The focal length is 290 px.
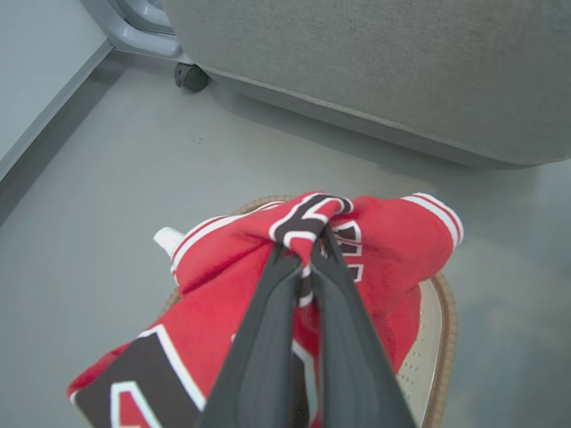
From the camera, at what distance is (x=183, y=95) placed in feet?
1.91

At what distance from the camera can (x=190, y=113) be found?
56.1 centimetres

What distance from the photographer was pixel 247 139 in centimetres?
52.1

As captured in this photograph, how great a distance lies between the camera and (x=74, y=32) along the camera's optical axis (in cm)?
50.5

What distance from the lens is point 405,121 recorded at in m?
0.35

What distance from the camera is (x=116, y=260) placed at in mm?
469

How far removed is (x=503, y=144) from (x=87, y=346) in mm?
606

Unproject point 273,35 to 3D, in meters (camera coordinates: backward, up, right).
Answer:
(-0.323, 0.202, -0.013)

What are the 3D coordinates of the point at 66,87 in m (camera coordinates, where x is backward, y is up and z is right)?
(-0.526, 0.232, -0.400)

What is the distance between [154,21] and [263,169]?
39.5cm

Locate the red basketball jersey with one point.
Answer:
(404, 238)

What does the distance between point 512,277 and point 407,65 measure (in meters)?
0.32

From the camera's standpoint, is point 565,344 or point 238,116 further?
point 238,116

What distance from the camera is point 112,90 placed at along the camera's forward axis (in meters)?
0.61

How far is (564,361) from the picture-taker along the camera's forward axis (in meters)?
0.34

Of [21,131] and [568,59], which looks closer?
[568,59]

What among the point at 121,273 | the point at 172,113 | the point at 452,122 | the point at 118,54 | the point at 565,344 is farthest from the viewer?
the point at 118,54

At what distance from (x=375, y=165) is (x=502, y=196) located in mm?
196
